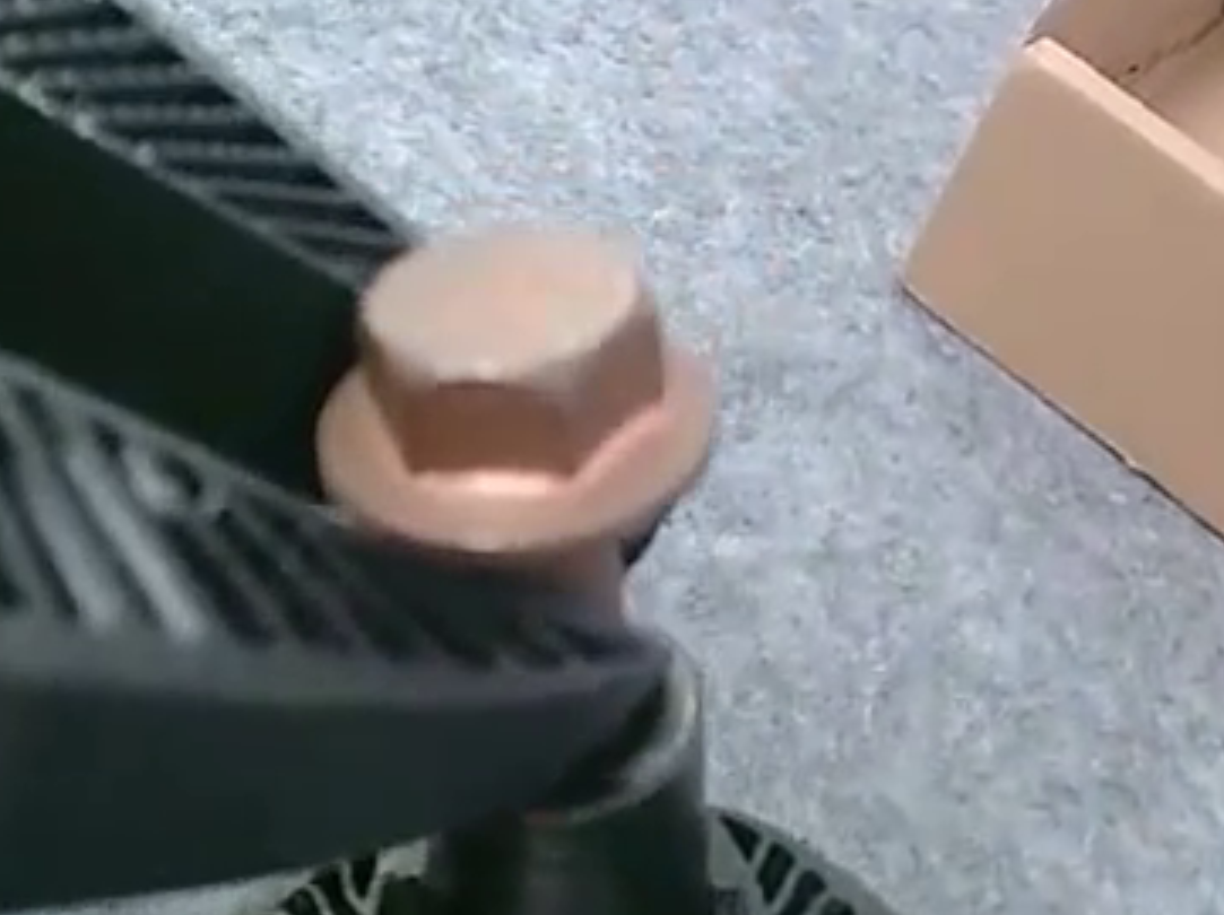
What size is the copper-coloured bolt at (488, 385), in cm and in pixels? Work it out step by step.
Actual size ≈ 1.9 cm
Endpoints: (359, 352), (711, 442)
Size in pixels = √((711 − 359)² + (442 − 352)²) = 363 px
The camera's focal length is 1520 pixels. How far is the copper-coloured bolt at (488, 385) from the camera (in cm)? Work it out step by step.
Distance = focal length × actual size ÷ size in pixels = 1520 × 1.9 ÷ 363 = 8.0 cm
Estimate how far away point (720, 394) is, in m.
0.314
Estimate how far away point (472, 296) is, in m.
0.079
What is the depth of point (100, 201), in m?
0.085
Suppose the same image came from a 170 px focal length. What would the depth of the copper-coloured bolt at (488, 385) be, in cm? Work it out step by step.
Distance = focal length × actual size ÷ size in pixels = 170 × 1.9 ÷ 363 = 0.9 cm
